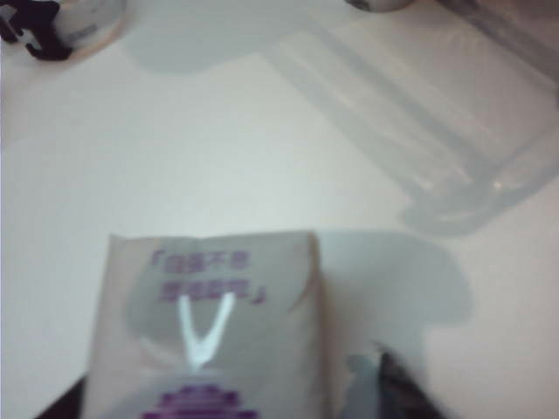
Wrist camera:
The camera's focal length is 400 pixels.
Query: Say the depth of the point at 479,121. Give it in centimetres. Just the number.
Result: 14.6
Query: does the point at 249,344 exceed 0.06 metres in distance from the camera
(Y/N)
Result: Y
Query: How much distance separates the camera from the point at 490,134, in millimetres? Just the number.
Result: 143
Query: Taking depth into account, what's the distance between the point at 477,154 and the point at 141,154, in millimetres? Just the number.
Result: 123
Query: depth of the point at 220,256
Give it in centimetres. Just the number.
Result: 9.7
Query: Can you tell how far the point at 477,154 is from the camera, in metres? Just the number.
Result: 0.140
